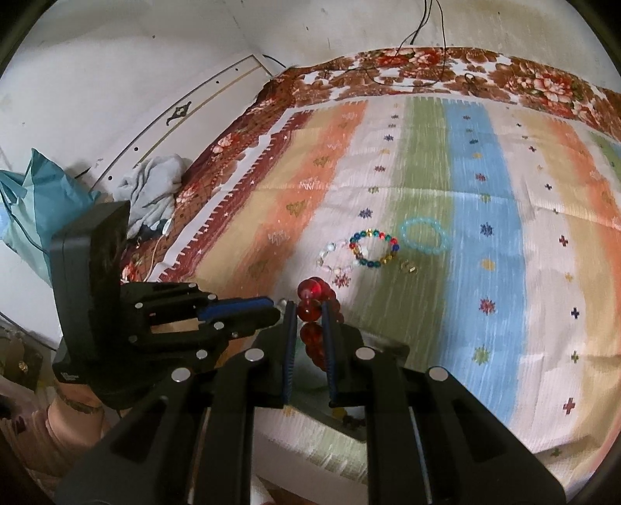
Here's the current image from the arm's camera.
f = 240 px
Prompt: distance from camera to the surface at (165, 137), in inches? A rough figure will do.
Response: 28in.

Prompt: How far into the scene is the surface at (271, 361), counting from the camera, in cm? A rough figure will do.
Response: That's 8cm.

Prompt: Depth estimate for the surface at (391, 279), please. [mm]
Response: The camera is 288mm from the surface at (391, 279).

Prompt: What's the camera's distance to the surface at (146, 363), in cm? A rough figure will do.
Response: About 10cm.

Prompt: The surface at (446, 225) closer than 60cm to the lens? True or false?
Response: true

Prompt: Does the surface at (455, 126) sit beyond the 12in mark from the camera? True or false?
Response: true

